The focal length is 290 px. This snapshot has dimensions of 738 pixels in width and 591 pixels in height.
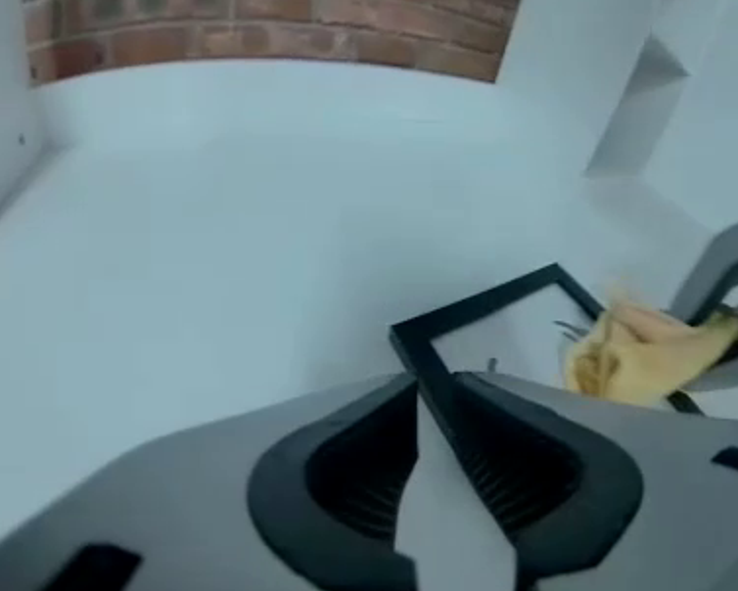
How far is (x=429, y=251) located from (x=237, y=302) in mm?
130

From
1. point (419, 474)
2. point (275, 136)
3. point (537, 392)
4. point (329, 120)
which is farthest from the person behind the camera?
point (329, 120)

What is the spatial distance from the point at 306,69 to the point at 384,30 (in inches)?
6.54

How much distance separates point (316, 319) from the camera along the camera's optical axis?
166 mm

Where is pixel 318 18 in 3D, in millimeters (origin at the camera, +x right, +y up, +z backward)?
(-96, 386, -314)

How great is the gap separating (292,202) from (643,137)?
653mm

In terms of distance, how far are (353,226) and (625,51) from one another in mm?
396

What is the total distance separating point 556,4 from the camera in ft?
0.767

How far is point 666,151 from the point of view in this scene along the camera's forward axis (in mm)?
340

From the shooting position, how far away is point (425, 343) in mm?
155

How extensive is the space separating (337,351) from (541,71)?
47.6 centimetres

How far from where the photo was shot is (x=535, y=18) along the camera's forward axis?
274mm

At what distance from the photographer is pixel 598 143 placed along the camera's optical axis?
28.2 centimetres

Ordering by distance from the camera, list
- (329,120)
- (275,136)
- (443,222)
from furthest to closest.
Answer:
(329,120), (275,136), (443,222)

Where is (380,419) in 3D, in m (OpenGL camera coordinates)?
(0.003, -0.039, -0.093)

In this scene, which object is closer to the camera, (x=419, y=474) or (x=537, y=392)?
(x=537, y=392)

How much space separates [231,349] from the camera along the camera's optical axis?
15.1 centimetres

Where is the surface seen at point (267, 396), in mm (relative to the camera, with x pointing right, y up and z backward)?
(-47, -47, -138)

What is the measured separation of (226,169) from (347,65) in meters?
0.224

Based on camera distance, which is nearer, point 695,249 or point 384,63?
point 695,249

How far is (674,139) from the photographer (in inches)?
12.50

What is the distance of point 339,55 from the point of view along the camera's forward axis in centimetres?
36.6

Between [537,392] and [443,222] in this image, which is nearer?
[537,392]
